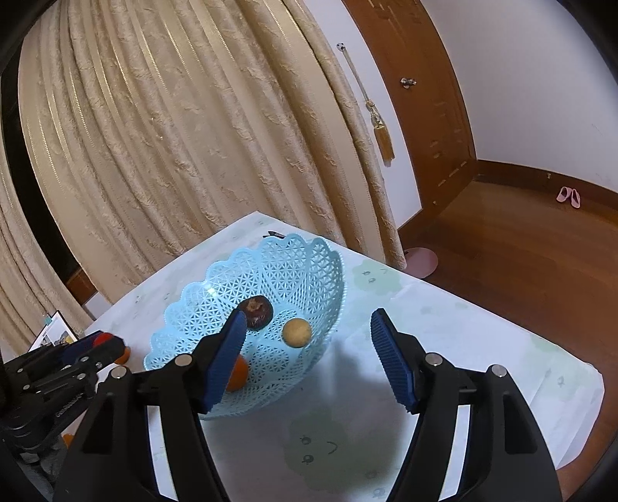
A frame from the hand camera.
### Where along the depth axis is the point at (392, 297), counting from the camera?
0.203 meters

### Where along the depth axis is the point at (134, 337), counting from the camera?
0.335 meters

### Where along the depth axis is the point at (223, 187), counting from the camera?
0.794 meters

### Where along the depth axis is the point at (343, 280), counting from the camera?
0.171 meters

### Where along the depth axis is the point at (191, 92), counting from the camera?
0.615 meters

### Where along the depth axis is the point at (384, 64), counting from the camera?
0.976 meters

